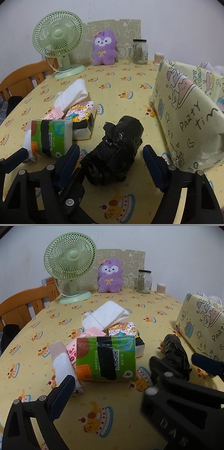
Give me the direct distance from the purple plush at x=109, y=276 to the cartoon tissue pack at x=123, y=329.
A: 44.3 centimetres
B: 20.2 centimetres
A

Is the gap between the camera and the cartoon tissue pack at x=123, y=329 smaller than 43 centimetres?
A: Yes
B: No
A

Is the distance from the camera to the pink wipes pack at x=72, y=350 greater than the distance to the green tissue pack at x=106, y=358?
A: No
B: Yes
B

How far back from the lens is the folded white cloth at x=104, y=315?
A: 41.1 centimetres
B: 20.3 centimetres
B

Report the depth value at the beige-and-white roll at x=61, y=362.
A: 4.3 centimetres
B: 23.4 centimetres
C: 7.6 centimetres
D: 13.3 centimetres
D

